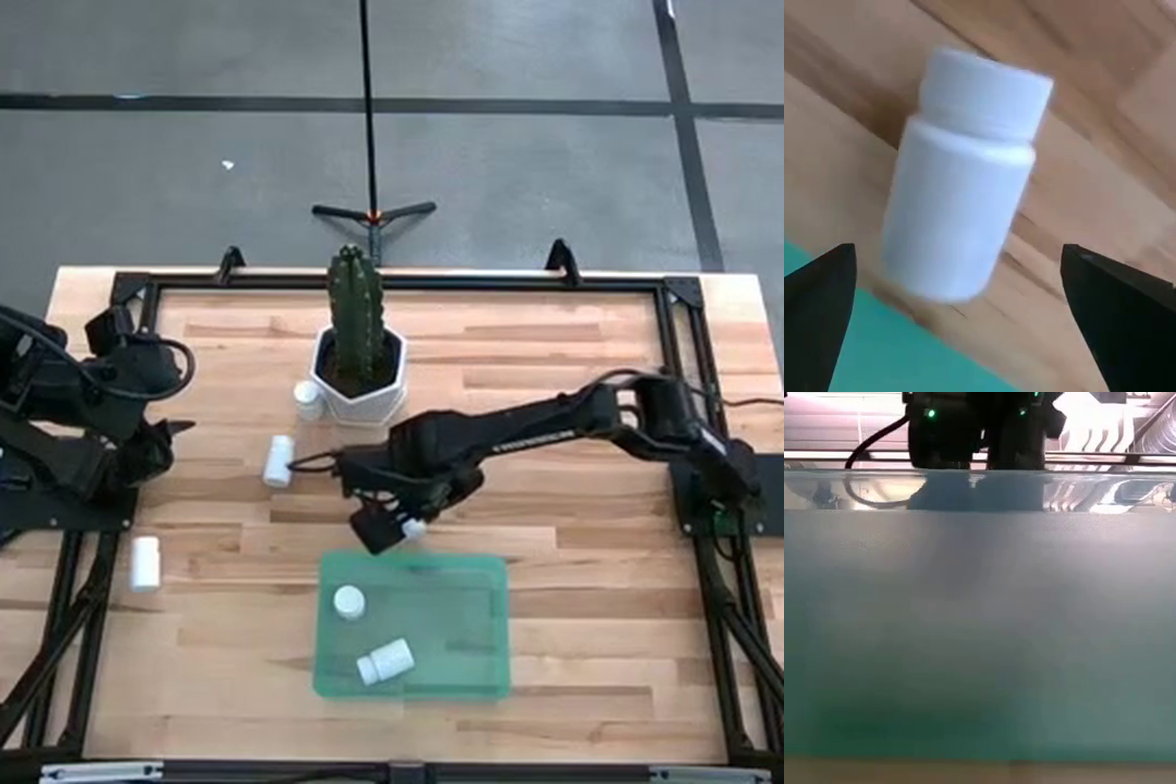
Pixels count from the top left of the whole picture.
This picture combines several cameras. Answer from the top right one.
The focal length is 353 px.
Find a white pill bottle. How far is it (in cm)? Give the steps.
Pixel: (964, 218)
Edges: (923, 299), (994, 61)
Size in pixels = sqrt((994 - 923)^2 + (299 - 61)^2) = 248 px
Real size: about 7.3 cm
Depth = focal length * real size / size in pixels = 353 * 7.3 / 248 = 10.4 cm
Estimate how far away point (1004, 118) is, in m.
0.09
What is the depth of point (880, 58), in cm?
12.2
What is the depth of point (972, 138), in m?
0.10
